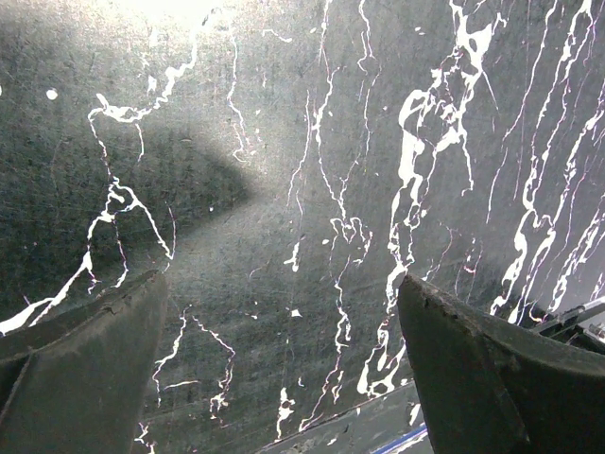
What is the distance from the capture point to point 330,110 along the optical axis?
18.6 centimetres

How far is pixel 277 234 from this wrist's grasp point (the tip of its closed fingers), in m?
0.050

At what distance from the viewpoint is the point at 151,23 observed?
0.134 meters

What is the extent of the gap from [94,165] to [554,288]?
0.423 metres

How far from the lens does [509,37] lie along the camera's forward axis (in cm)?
23.3

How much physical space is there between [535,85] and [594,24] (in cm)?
6.2

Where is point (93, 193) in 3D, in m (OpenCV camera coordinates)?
(-0.075, -0.012, 0.144)

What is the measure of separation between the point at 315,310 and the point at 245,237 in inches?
2.72

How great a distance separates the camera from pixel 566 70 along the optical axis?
0.276 metres

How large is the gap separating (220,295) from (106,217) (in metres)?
0.065

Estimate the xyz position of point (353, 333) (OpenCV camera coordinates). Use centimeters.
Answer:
(3.2, 6.7, 25.8)

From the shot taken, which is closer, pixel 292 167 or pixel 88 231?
pixel 88 231

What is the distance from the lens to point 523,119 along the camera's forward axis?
0.886 ft

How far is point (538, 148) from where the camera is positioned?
0.962 ft

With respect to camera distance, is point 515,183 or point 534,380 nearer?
point 534,380

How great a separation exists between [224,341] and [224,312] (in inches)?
0.70

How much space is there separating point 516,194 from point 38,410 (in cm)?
31.2

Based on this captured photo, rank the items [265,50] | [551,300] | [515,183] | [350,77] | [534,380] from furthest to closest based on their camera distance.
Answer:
[551,300]
[515,183]
[350,77]
[265,50]
[534,380]

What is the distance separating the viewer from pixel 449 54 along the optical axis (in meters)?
0.213

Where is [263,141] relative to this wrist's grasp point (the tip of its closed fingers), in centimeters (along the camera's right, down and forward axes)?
(-0.9, -5.5, 2.4)

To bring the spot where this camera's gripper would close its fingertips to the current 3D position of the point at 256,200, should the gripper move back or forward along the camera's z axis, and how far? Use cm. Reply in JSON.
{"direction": "forward", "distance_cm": 3.4}

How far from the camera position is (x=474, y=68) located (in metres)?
0.227

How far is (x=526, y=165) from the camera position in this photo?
0.960 feet

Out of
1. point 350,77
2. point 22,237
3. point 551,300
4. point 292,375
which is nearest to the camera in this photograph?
point 22,237

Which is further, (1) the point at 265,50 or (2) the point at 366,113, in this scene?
(2) the point at 366,113

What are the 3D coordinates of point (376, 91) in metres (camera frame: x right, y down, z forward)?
(0.035, -0.065, 0.196)

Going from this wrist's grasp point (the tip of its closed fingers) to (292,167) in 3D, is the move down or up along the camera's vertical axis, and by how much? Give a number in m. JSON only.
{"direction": "up", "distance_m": 0.046}
